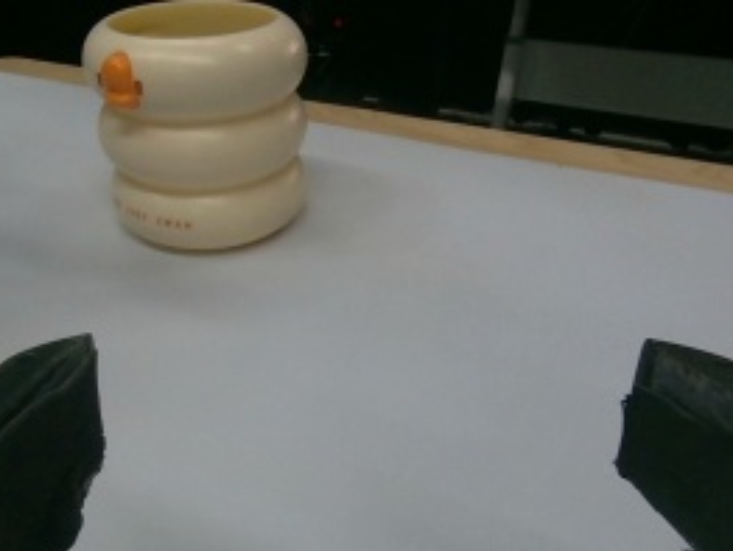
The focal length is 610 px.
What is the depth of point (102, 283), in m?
0.28
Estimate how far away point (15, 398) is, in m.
0.07
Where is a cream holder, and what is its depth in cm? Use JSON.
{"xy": [194, 62], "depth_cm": 24.6}
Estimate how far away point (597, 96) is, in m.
1.52
